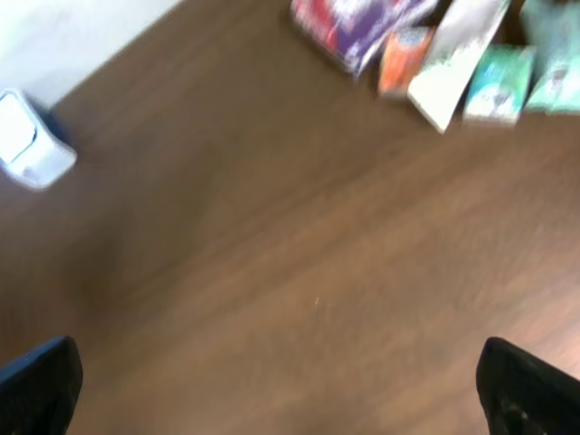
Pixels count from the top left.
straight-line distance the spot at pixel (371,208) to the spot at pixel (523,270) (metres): 0.164
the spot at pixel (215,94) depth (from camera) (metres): 0.561
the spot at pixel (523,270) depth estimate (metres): 0.399
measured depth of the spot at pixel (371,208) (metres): 0.458
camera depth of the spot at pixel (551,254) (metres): 0.395
